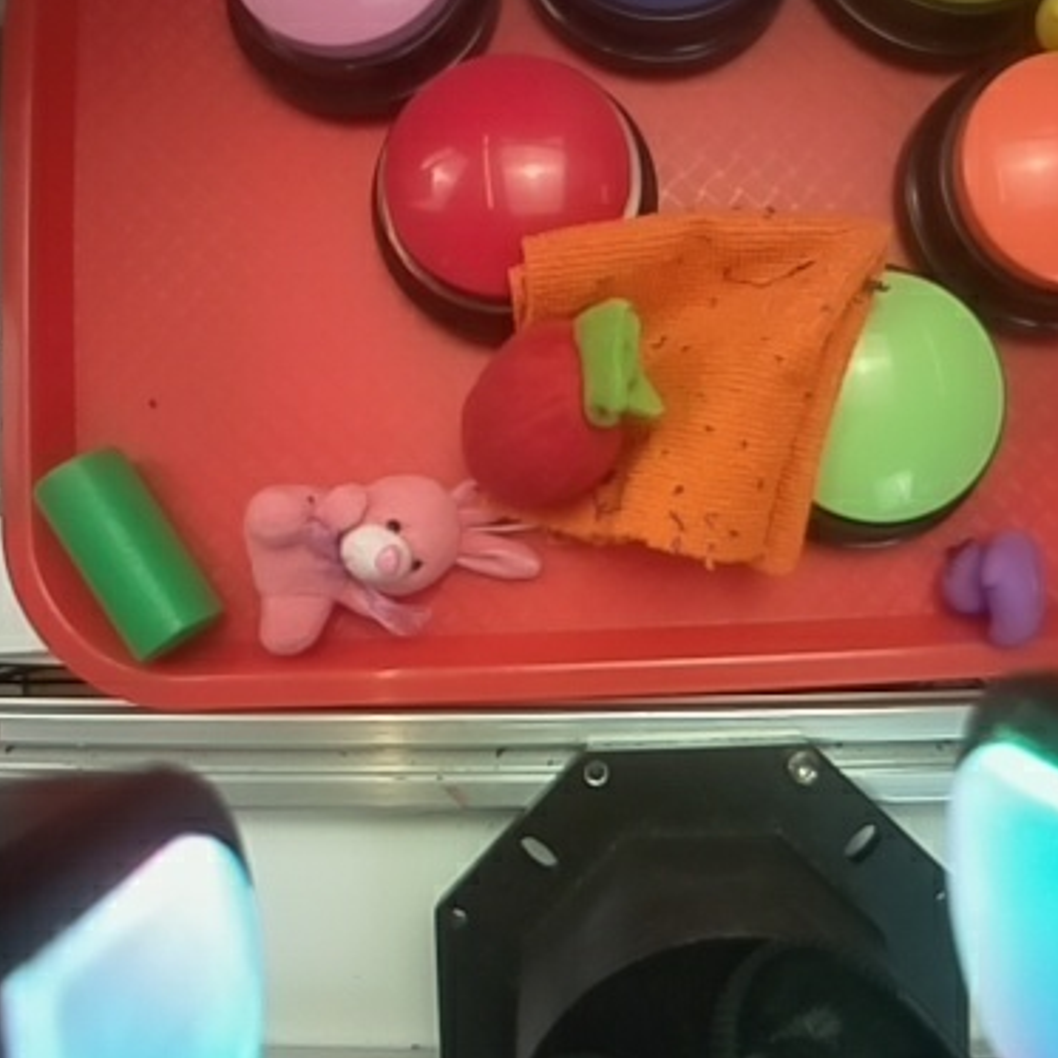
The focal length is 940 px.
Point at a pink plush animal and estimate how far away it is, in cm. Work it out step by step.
Position in the image: (353, 557)
Edges: (253, 575), (502, 537)
Size in the image = sqrt((502 - 253)^2 + (575 - 537)^2) = 252 px
True size ≈ 7.0 cm
Distance from the camera = focal length * true size / size in the image = 940 * 7.0 / 252 = 26.1 cm
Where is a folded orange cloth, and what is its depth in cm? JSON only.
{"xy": [719, 378], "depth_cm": 23.4}
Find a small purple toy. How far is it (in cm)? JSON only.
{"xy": [997, 580], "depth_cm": 26.5}
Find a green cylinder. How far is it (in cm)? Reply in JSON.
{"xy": [126, 551], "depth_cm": 25.8}
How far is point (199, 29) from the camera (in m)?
0.29
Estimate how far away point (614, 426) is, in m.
0.24
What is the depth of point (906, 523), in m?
0.26
